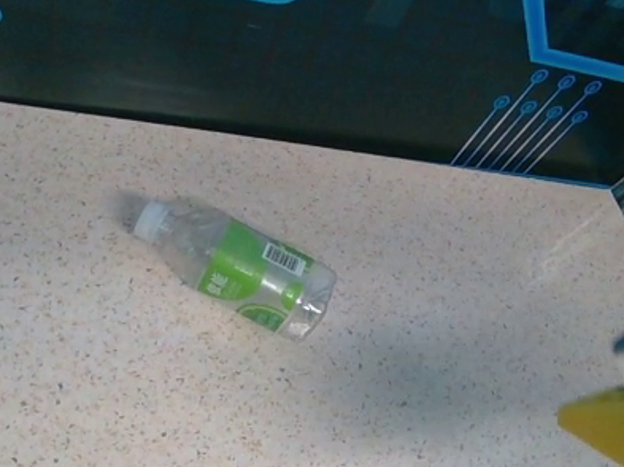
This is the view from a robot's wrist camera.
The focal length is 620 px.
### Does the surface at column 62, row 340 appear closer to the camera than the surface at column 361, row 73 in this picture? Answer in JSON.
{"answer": true}

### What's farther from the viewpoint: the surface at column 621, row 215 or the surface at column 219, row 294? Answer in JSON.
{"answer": "surface at column 621, row 215"}

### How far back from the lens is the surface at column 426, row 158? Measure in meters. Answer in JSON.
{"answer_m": 0.731}

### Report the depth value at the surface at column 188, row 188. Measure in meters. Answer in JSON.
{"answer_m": 0.558}

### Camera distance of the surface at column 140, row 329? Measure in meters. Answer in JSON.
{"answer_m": 0.457}

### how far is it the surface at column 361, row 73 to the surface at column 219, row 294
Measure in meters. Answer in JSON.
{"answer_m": 0.265}

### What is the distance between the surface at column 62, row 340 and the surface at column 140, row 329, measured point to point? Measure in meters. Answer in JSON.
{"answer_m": 0.058}

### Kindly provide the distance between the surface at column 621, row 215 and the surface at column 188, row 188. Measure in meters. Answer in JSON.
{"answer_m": 0.555}

